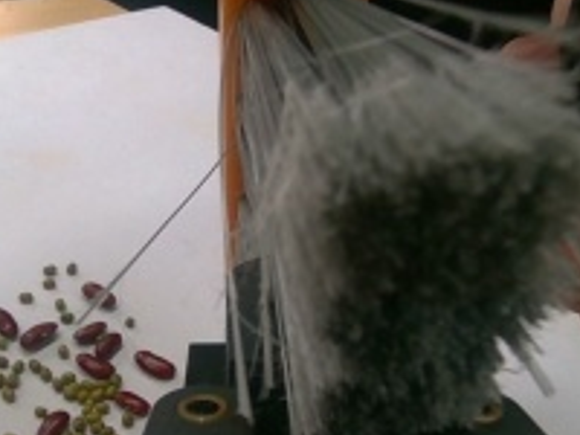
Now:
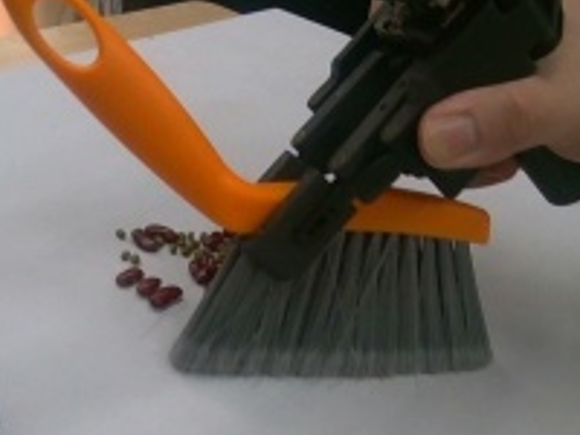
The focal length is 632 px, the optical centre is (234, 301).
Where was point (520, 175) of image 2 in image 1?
hidden
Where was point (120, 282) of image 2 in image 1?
out of view
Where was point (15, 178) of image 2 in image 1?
out of view
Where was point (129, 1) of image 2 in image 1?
out of view
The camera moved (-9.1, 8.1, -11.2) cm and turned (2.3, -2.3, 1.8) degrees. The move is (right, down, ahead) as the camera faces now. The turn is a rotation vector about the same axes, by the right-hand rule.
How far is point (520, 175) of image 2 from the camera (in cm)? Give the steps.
In image 1: hidden, so can't triangulate
Estimated depth ≈ 45.2 cm
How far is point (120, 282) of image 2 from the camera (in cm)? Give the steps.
In image 1: out of view, so can't triangulate
Estimated depth ≈ 28.7 cm
